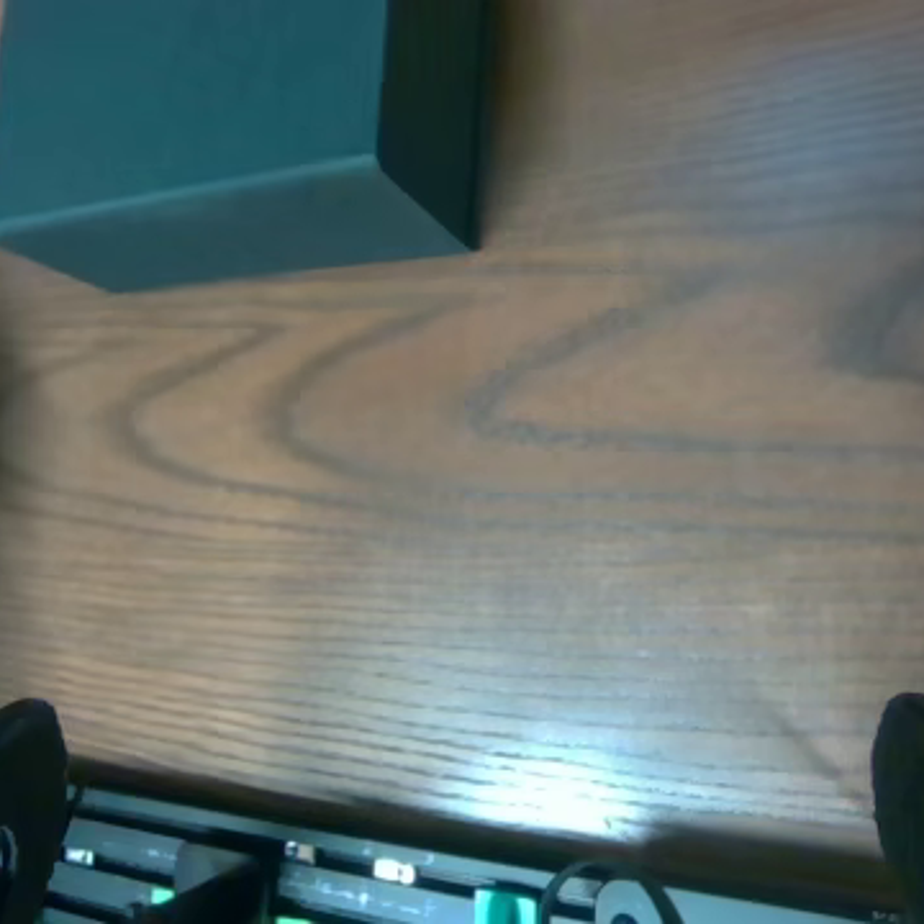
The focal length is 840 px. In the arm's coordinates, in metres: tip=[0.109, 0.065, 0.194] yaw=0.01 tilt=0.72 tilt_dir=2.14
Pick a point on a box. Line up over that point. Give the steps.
Box: pixel (234, 137)
Where the gripper would land: (718, 654)
Offset right in the picture ≈ -0.143 m
Offset up in the picture ≈ 0.177 m
Picture right, in the arm's axes = (cos(yaw), sin(yaw)) = (cos(0.01), sin(0.01)) = (1.000, 0.010)
Picture up, in the arm's axes = (-sin(yaw), cos(yaw)) = (-0.010, 1.000)
Move = offset right × picture right + offset up × picture up = -0.143 × (1.000, 0.010) + 0.177 × (-0.010, 1.000) = (-0.145, 0.176) m
Goal = tip + move = (0.109, 0.065) + (-0.145, 0.176) = (-0.036, 0.241) m
Distance to move = √((-0.145)² + 0.176²) = 0.228 m
Lined up to begin with (within 0.02 m)? 0.228 ≥ 0.02, so no
